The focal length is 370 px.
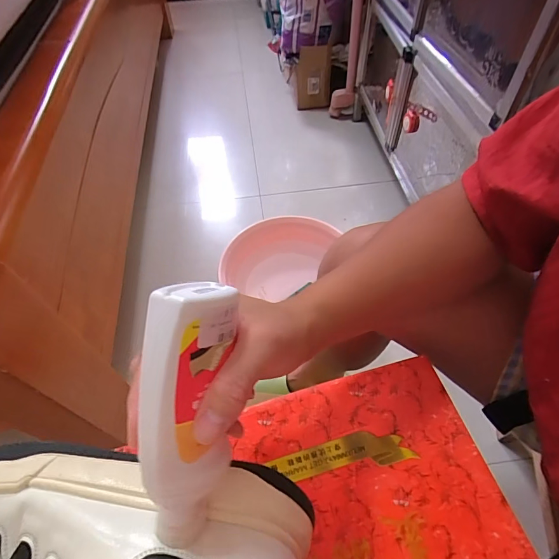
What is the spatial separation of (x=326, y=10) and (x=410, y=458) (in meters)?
1.351

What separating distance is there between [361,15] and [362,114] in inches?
12.74

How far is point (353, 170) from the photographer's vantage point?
1275mm

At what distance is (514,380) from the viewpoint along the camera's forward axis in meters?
0.368

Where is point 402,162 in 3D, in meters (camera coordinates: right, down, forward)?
(0.318, -0.303, 0.956)

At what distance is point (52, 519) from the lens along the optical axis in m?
0.208

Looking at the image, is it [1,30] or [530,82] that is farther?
[1,30]

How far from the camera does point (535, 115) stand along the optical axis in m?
0.276

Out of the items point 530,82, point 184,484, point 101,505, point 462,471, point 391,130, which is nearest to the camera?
point 184,484

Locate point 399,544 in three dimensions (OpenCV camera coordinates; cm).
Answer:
(8.7, 19.1, 26.7)

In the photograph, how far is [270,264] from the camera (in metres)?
0.945

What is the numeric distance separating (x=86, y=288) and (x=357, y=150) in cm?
101.1

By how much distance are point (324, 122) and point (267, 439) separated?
1320 millimetres

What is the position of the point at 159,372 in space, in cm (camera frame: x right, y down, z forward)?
(-5.4, 4.2, 16.6)

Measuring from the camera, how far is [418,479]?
11.40 inches

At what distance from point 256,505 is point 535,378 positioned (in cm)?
23.6

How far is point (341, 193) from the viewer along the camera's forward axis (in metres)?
1.185

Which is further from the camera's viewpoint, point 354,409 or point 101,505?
point 354,409

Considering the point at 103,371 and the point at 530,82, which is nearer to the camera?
the point at 530,82

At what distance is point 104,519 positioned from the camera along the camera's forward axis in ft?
0.691

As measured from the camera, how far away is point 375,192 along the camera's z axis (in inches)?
46.61

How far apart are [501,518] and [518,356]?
0.153 metres

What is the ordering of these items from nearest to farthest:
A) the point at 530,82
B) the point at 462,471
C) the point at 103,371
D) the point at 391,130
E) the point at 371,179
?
the point at 462,471
the point at 530,82
the point at 103,371
the point at 391,130
the point at 371,179
